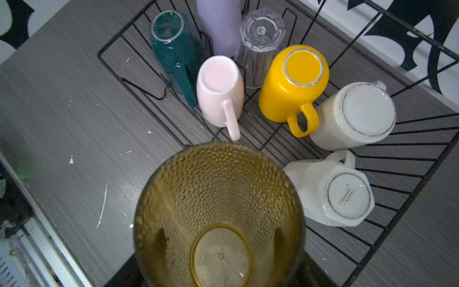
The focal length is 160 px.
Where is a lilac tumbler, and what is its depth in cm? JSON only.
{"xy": [220, 17], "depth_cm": 24.8}
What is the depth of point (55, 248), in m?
0.321
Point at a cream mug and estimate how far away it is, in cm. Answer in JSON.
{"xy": [333, 189], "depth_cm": 17.5}
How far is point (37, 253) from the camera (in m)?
0.319
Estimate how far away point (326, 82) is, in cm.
21.3
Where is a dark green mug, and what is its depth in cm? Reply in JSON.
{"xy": [177, 49], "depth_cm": 22.2}
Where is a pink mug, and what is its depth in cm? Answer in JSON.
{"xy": [220, 83], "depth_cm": 21.0}
